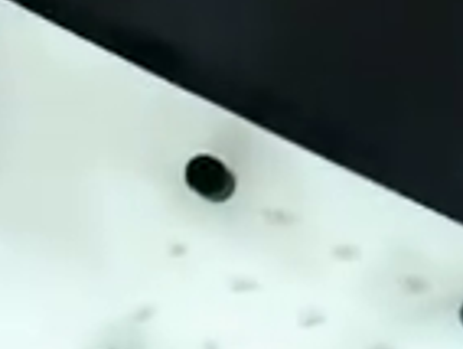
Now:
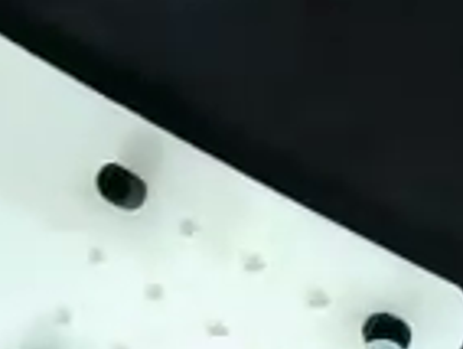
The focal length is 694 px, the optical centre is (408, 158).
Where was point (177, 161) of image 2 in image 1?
[264, 151]
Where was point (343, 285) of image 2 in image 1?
[440, 269]
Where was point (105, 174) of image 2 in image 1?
[194, 166]
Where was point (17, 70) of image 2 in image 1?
[92, 68]
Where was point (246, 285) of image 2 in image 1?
[339, 273]
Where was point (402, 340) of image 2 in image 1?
out of view
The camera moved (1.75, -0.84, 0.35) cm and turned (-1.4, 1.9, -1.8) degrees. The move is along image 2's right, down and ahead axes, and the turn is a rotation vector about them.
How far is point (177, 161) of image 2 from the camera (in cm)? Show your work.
Match in image 1: (264, 151)
Lens distortion: too large to triangulate
Depth: about 18.5 cm
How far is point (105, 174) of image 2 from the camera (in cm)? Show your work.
Match in image 1: (194, 166)
Lens distortion: too large to triangulate
Depth: about 16.9 cm
